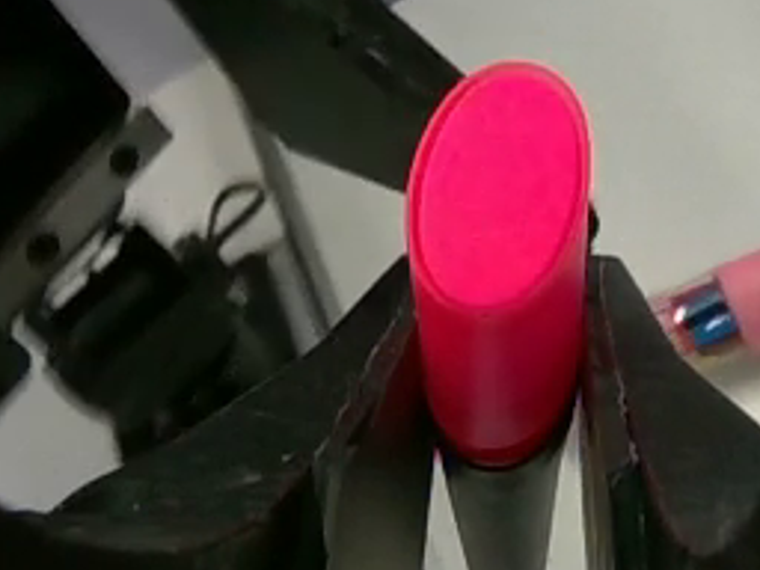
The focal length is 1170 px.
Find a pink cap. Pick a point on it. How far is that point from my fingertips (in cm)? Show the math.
Where the fingertips would meet: pixel (509, 284), depth ~ 14.9 cm
Pink cap: pixel (500, 173), depth ~ 10.7 cm
Ahead = object depth - fingertip depth = 10.7 - 14.9 = -4.2 cm
Right of the fingertips ~ 0.1 cm
Down from the fingertips ~ -1.5 cm
Distance = sqrt(ahead**2 + right**2 + down**2) = sqrt((-4.2)**2 + 0.1**2 + (-1.5)**2) = 4.5 cm
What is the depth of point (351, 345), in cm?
10.7
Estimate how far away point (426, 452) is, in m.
0.084
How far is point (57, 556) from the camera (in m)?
0.033
